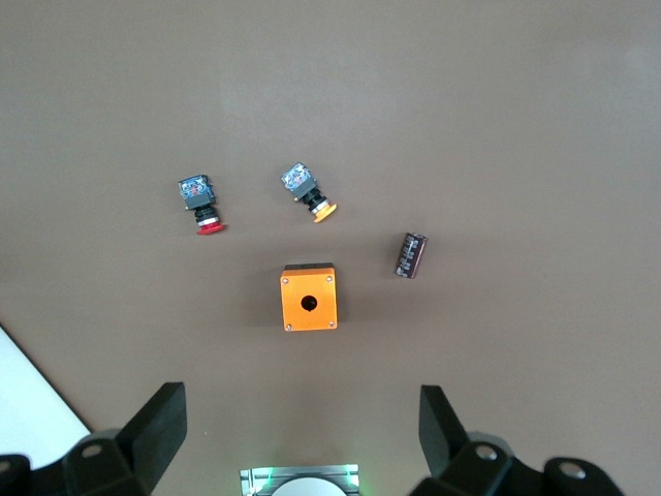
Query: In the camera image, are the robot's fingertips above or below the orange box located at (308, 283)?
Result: below
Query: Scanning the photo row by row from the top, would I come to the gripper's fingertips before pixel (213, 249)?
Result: no
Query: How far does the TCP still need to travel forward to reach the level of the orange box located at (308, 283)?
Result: around 36.6cm
